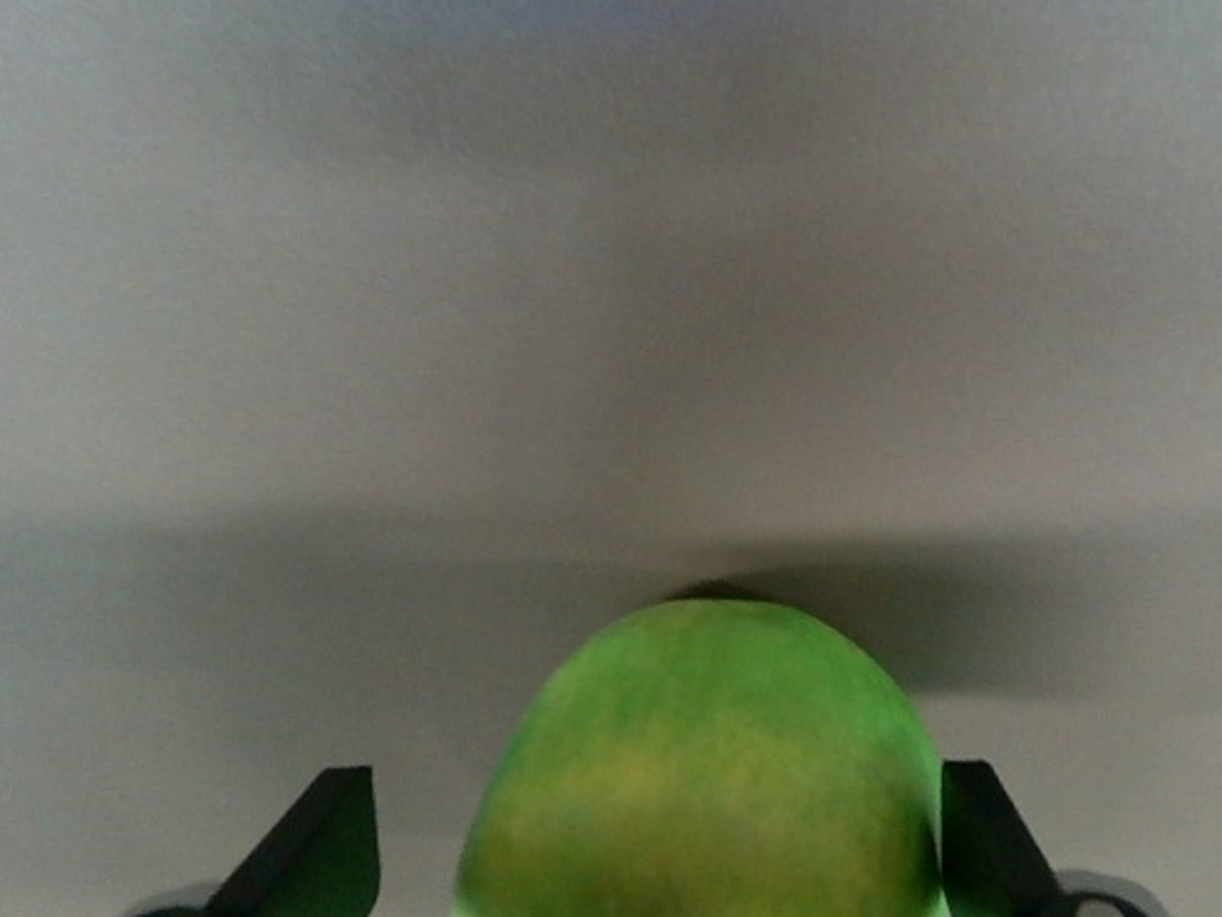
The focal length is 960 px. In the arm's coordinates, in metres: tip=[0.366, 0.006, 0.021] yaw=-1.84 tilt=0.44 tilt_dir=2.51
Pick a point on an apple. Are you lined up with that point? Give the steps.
Apple: pixel (700, 814)
Going straight down, the gripper lands at: (688, 669)
Error right in the picture ≈ 0.012 m
Error up in the picture ≈ 0.026 m, after correcting for the viewing angle (in raw pixels, the point is below the landing spot)
Picture right, in the arm's axes = (cos(yaw), sin(yaw)) = (cos(-1.84), sin(-1.84)) = (-0.266, -0.964)
Picture up, in the arm's axes = (-sin(yaw), cos(yaw)) = (0.964, -0.266)
Move = error right × picture right + error up × picture up = 0.012 × (-0.266, -0.964) + 0.026 × (0.964, -0.266) = (0.022, -0.018) m
New position = tip + move = (0.366, 0.006) + (0.022, -0.018) = (0.388, -0.012) m
Length of the move = √(0.022² + (-0.018)²) = 0.028 m
Lined up (within 0.02 m)? 0.028 ≥ 0.02, so no
